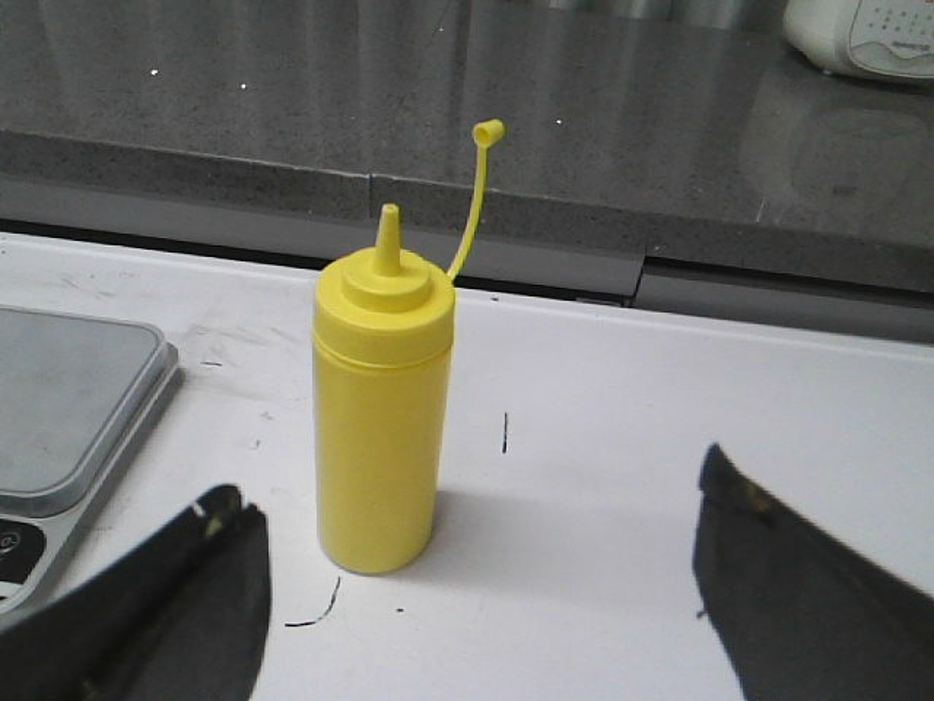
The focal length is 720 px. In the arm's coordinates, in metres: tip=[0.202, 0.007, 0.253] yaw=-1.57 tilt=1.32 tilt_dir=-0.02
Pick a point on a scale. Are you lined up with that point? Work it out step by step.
Scale: pixel (85, 383)
Going straight down, the gripper lands: below the image
Offset right in the image: about -0.216 m
Offset up in the image: about 0.253 m
Image right, in the arm's axes = (cos(yaw), sin(yaw)) = (cos(-1.57), sin(-1.57)) = (0.001, -1.000)
Image up, in the arm's axes = (-sin(yaw), cos(yaw)) = (1.000, 0.001)
Move = offset right * image right + offset up * image up = -0.216 * (0.001, -1.000) + 0.253 * (1.000, 0.001) = (0.253, 0.216) m
Goal = tip + move = (0.202, 0.007) + (0.253, 0.216) = (0.455, 0.223) m
Length of the move = sqrt(0.253^2 + 0.216^2) = 0.333 m
Lined up (within 0.02 m)? 0.333 >= 0.02, so no
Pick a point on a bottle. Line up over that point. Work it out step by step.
Bottle: pixel (384, 300)
Going straight down, the gripper lands: below the image
Offset right in the image: about -0.032 m
Offset up in the image: about 0.167 m
Image right, in the arm's axes = (cos(yaw), sin(yaw)) = (cos(-1.57), sin(-1.57)) = (0.001, -1.000)
Image up, in the arm's axes = (-sin(yaw), cos(yaw)) = (1.000, 0.001)
Move = offset right * image right + offset up * image up = -0.032 * (0.001, -1.000) + 0.167 * (1.000, 0.001) = (0.167, 0.032) m
Goal = tip + move = (0.202, 0.007) + (0.167, 0.032) = (0.369, 0.039) m
Length of the move = sqrt(0.167^2 + 0.032^2) = 0.170 m
Lined up before the move (within 0.02 m)? 0.170 >= 0.02, so no
